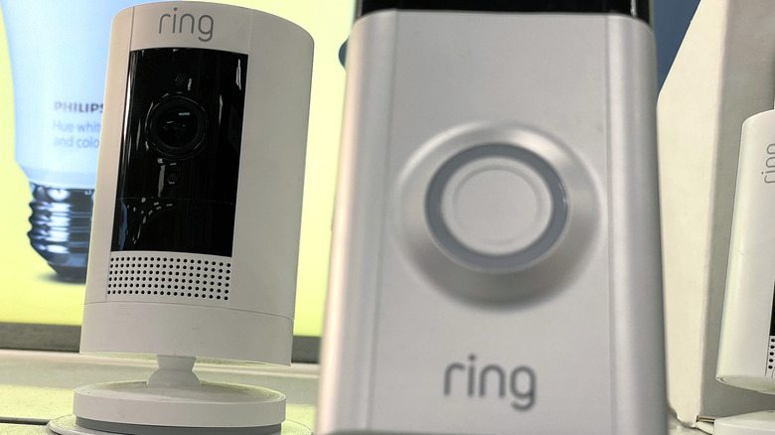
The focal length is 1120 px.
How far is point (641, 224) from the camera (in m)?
0.22
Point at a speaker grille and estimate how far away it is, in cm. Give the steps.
Position in the image: (169, 277)
Opposite edges: (108, 275), (230, 280)
Apparent size = sqrt((230 - 108)^2 + (280 - 275)^2) = 122 px
Real size: about 3.4 cm
Depth = focal length * real size / apparent size = 1120 * 3.4 / 122 = 31.2 cm
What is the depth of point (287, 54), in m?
0.34
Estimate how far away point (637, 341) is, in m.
0.21
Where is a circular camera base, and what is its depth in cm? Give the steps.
Position in the image: (178, 407)
Opposite edges: (73, 405), (283, 409)
Apparent size = sqrt((283 - 73)^2 + (409 - 405)^2) = 210 px
Real size: about 5.9 cm
Depth = focal length * real size / apparent size = 1120 * 5.9 / 210 = 31.5 cm
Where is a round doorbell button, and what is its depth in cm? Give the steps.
Position in the image: (496, 207)
Opposite edges: (425, 204), (566, 211)
Apparent size = sqrt((566 - 425)^2 + (211 - 204)^2) = 141 px
Real size: about 2.7 cm
Depth = focal length * real size / apparent size = 1120 * 2.7 / 141 = 21.4 cm
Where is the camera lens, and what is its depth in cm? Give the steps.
Position in the image: (177, 126)
Opposite edges: (173, 157), (181, 96)
Apparent size = sqrt((181 - 173)^2 + (157 - 96)^2) = 62 px
Real size: about 1.7 cm
Depth = focal length * real size / apparent size = 1120 * 1.7 / 62 = 30.7 cm
